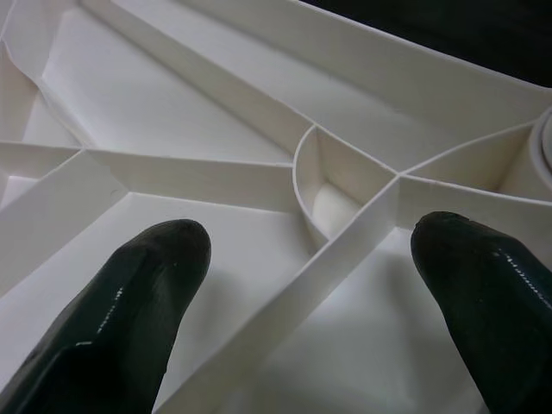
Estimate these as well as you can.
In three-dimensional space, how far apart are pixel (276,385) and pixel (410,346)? approx. 0.042m
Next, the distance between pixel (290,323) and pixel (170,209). approx. 0.085m
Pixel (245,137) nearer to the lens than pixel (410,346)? no
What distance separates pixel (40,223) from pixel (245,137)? approx. 0.102m
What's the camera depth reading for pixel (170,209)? approx. 0.165m
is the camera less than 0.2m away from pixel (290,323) yes
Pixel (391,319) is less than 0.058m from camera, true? no
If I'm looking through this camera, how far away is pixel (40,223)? approx. 0.155m
